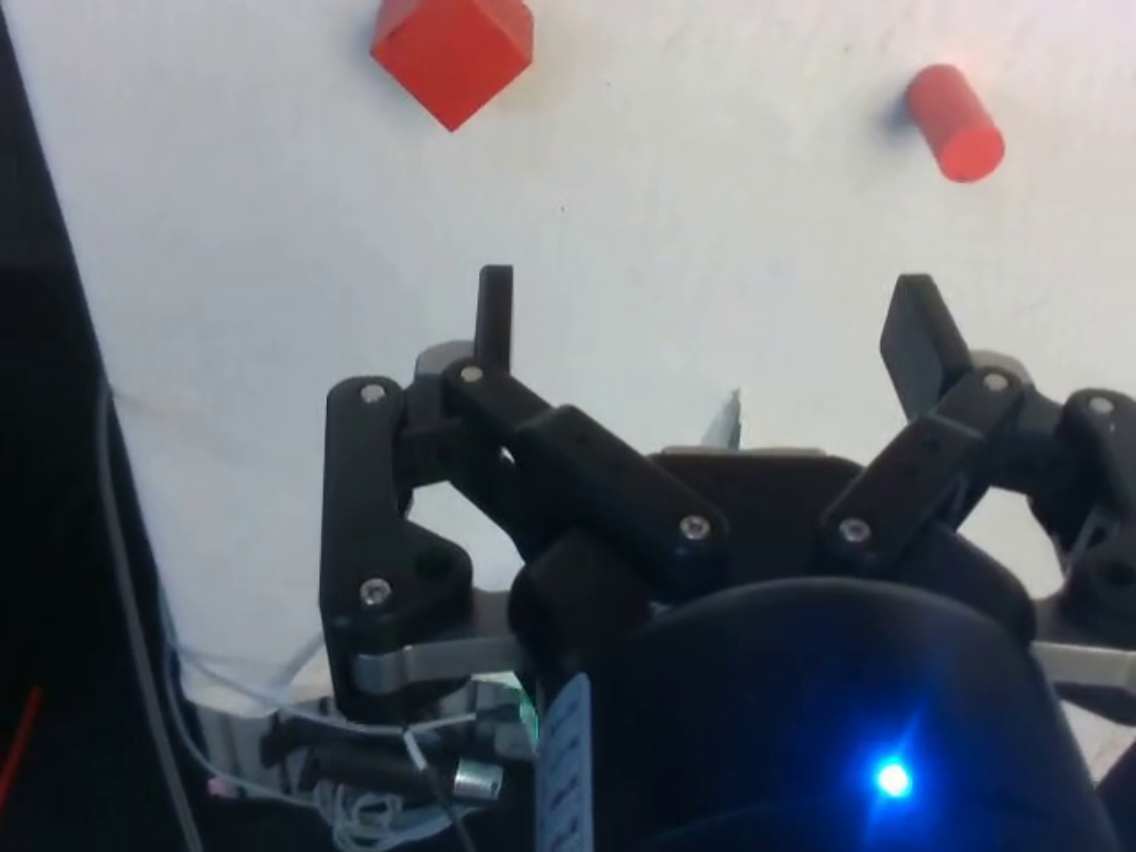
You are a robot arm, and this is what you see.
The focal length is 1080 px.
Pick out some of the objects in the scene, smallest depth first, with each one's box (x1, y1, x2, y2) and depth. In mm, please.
1. red block: [371, 0, 534, 131]; 460 mm
2. red cylinder: [905, 64, 1005, 183]; 480 mm

